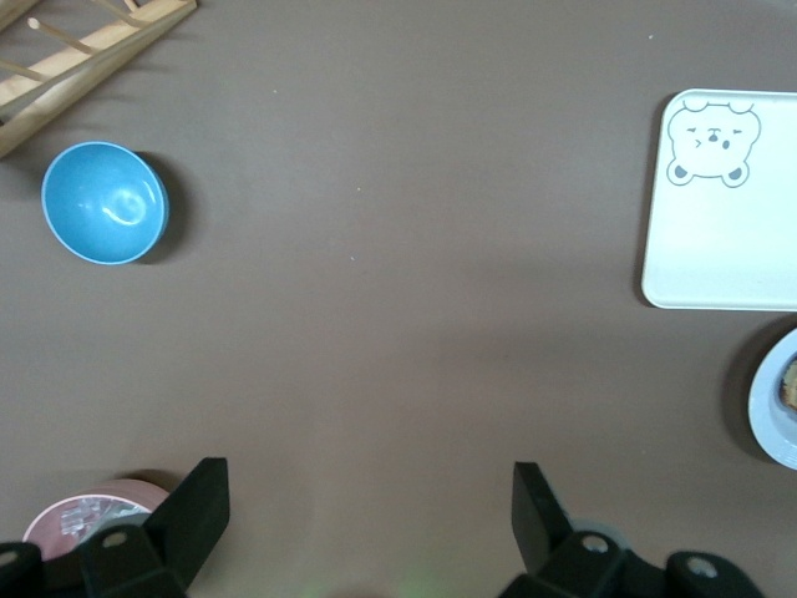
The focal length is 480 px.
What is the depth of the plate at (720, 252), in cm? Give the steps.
True size ≈ 26.8 cm
Opposite edges: (718, 308), (723, 91)
Size in pixels = √((723 - 718)² + (308 - 91)²) = 217 px
Distance = focal length · true size / size in pixels = 480 · 26.8 / 217 = 59.3 cm
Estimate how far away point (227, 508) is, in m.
0.151
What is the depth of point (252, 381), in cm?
63.3
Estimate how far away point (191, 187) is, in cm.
58.6
